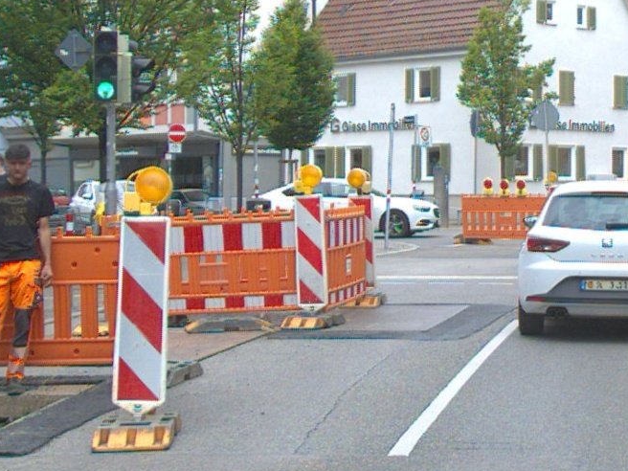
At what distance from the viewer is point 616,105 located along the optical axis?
54887mm

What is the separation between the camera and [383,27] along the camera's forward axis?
5562cm

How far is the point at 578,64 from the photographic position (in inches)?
2110

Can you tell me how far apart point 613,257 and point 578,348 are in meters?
0.84

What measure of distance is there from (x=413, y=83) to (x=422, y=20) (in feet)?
8.86

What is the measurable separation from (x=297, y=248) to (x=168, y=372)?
4.44 meters

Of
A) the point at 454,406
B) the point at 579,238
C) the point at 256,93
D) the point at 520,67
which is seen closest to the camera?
the point at 454,406

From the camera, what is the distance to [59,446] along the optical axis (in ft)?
30.5

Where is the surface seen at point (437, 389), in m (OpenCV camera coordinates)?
(0.88, 1.05, 11.10)

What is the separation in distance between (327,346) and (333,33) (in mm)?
44572

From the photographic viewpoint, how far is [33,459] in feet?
29.2

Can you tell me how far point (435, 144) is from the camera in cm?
4587

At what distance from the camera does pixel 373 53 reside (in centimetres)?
5414

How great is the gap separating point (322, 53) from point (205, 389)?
1482 inches

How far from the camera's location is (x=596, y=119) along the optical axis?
54.3 meters

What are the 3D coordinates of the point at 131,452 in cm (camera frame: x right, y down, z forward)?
(-100, 114, 888)

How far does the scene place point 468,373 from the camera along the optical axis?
12.0 m

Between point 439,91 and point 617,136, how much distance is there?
25.0 ft

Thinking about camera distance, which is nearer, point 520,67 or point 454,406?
point 454,406

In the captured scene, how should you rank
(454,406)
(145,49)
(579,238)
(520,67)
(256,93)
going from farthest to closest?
(520,67), (256,93), (145,49), (579,238), (454,406)

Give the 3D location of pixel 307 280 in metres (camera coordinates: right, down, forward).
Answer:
(-0.05, 0.43, 15.53)

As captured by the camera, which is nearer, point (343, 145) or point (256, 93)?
point (256, 93)
